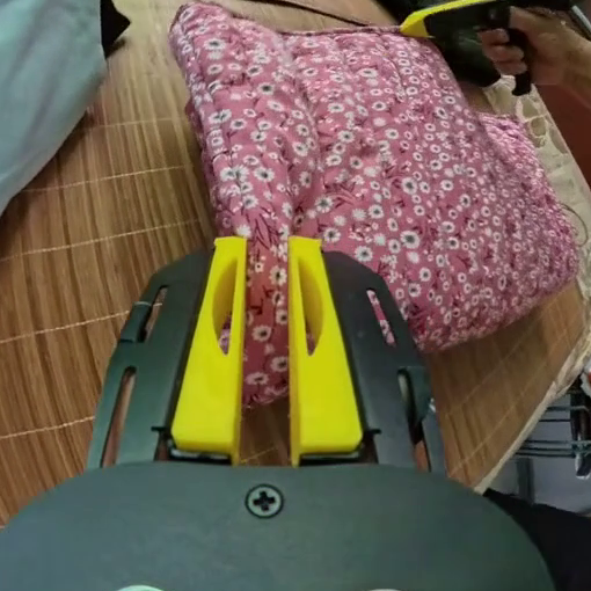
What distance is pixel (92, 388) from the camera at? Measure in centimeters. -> About 19.7 centimeters.
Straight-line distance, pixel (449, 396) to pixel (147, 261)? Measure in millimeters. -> About 332 millimeters.
